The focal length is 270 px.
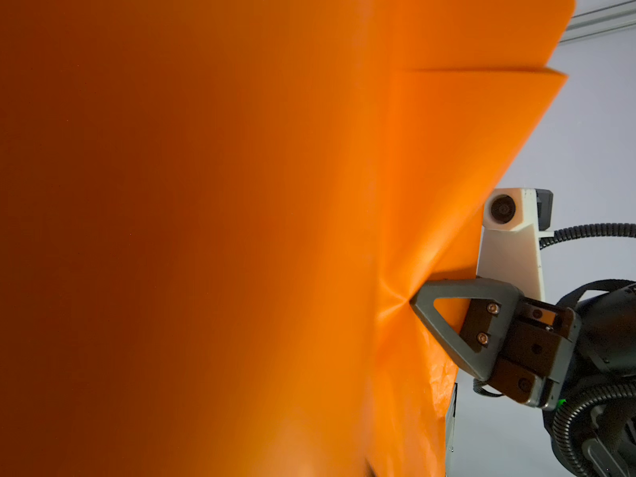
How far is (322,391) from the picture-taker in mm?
109

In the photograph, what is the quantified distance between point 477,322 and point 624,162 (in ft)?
1.855

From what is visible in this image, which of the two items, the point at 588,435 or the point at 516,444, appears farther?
the point at 516,444

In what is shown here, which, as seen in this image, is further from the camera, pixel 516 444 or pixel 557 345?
pixel 516 444

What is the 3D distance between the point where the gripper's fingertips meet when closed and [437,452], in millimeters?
154

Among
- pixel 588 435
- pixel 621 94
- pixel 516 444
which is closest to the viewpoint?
pixel 588 435

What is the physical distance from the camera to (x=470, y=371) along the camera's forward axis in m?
0.190

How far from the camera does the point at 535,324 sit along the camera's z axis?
0.192 meters

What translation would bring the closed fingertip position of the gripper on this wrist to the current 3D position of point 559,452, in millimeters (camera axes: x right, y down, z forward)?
(209, 123, 139)

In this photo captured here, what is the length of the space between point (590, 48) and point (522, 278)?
589 millimetres

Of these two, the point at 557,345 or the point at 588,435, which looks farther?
the point at 588,435

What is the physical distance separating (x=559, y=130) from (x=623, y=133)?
0.091 m

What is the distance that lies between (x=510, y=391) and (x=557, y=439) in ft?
0.351

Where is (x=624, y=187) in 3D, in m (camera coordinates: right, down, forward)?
(0.565, -0.088, 0.491)

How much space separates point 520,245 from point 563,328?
0.059 m

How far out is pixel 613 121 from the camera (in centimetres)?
49.3

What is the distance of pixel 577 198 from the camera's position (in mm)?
528

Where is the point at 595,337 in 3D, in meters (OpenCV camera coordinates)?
(0.218, 0.073, 0.211)

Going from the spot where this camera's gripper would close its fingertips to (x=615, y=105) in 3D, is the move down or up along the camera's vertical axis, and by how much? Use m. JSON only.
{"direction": "up", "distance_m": 0.280}

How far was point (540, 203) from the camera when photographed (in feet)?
0.682

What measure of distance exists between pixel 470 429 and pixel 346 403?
2.471ft

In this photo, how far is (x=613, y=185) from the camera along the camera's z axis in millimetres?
499

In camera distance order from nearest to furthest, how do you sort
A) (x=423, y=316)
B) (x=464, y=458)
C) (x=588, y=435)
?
(x=423, y=316) → (x=588, y=435) → (x=464, y=458)

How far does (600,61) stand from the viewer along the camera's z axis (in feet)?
1.631

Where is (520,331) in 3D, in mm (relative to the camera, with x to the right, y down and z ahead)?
(145, 62, 192)

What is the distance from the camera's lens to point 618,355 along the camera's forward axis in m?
0.203
